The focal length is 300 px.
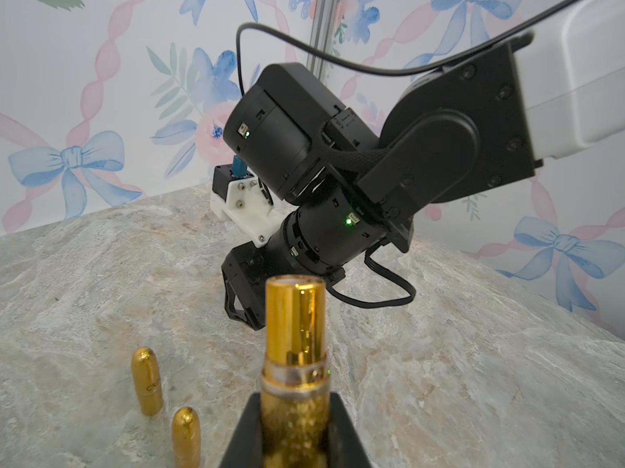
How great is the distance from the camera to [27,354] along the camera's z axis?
26.5 centimetres

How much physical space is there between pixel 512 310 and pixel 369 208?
40.7 centimetres

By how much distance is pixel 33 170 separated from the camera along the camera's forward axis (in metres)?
0.39

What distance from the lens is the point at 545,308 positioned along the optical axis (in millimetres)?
487

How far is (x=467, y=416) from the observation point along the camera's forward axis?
317 mm

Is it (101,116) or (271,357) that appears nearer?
(271,357)

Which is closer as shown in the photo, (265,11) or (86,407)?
(86,407)

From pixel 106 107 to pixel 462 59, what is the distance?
47.7 centimetres

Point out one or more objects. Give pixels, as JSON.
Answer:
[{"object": "lipstick", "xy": [293, 330]}]

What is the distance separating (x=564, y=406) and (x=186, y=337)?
43.2 cm

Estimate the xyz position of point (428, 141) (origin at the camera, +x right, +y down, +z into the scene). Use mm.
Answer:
(55, -42, 147)

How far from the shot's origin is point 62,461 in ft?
0.70

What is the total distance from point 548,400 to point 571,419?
23mm

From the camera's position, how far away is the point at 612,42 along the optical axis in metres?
0.13

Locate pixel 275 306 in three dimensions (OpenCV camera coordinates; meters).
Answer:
(-0.009, 0.016, 0.068)

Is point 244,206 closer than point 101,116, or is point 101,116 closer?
point 244,206

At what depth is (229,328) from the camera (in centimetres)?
33.7

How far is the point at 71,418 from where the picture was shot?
9.28 inches
